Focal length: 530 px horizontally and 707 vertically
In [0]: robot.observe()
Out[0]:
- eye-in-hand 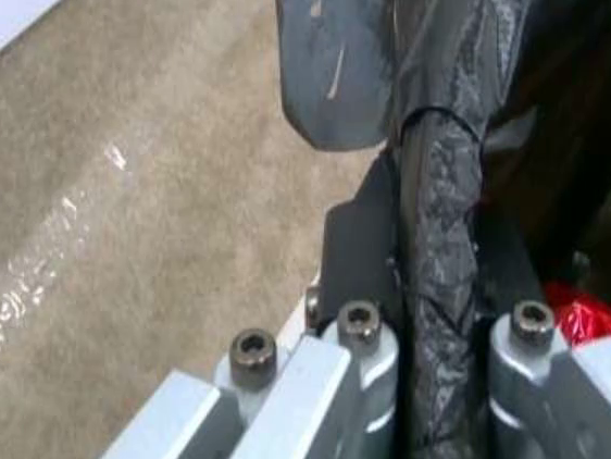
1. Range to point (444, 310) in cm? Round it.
10 cm
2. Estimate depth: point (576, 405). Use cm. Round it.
8 cm
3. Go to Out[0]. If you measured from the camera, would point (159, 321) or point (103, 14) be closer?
point (159, 321)
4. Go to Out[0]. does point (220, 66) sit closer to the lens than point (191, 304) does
no
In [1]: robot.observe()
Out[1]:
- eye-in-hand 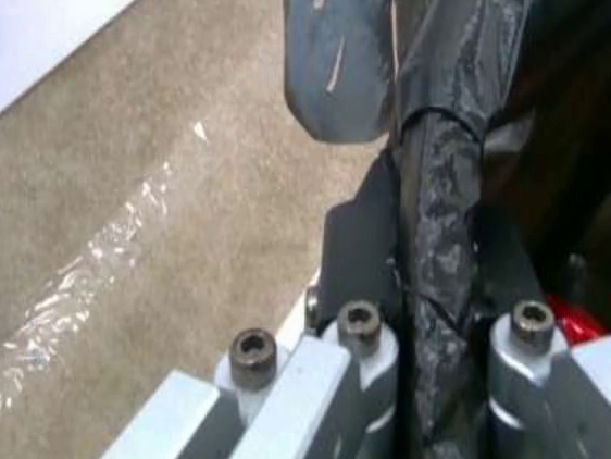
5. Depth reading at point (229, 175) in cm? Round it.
71 cm
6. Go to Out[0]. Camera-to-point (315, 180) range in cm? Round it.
83 cm
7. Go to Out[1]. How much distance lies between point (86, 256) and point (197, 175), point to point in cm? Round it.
15 cm
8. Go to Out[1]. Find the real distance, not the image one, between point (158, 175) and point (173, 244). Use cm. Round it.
7 cm
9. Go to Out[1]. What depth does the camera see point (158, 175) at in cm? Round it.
68 cm
